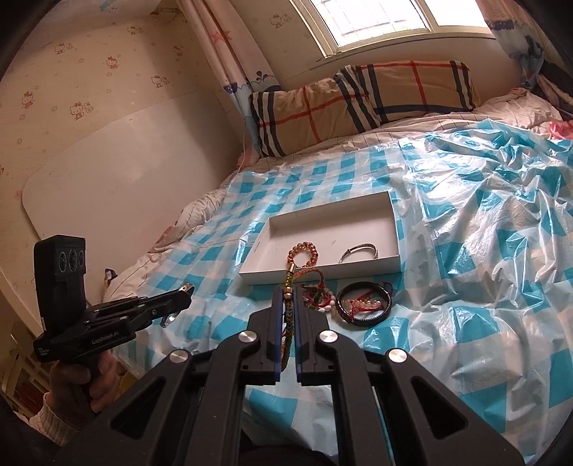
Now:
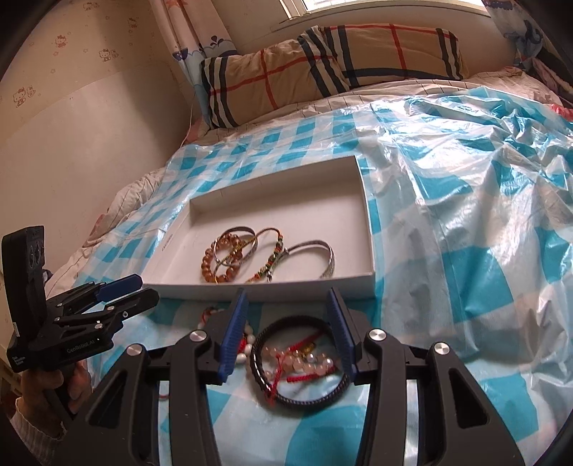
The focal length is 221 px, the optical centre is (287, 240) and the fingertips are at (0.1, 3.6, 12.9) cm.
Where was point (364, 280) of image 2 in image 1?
[393, 260]
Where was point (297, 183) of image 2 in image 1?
[349, 209]
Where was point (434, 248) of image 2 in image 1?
[430, 244]
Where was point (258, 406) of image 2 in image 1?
[342, 329]
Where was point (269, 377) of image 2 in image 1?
[348, 313]
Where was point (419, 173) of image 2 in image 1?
[427, 202]
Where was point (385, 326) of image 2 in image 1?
[405, 284]
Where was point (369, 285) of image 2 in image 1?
[397, 264]
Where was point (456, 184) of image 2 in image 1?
[447, 208]
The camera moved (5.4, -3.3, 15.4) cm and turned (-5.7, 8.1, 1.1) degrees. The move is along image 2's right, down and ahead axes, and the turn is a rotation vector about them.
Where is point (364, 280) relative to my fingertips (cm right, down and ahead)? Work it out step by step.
In image 1: (393, 260)
Lens distortion: small
With the camera's turn undone = (393, 260) rotated by (5.7, -8.1, -1.1) degrees = (357, 236)
Parallax in y = 236 − 280 = -44 px
Pixels from centre = 236 − 240 = -4 px
Depth = (focal length × move down − pixels from centre × move ahead) ÷ parallax = (221 × (-3.3) − (-4) × 15.4) ÷ (-44) = (-729.3 − (-61.6)) ÷ (-44) = -667.7 ÷ (-44) = 15.2 cm
Right of the camera ≈ 5.6 cm
Down from the camera ≈ 2.9 cm
Offset = (right, down, depth) − fingertips = (5.6, 2.9, 15.2) − (0.1, 3.6, 12.9) = (5.5, -0.7, 2.3) cm
Between the fingers? no
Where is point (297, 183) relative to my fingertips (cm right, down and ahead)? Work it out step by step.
In image 1: (349, 209)
Lens distortion: too large to triangulate
Estimated depth ≈ 30.2 cm
Right of the camera ≈ 1.3 cm
Down from the camera ≈ -8.0 cm
Offset = (right, down, depth) − fingertips = (1.3, -8.0, 30.2) − (0.1, 3.6, 12.9) = (1.2, -11.6, 17.3) cm
Between the fingers? no
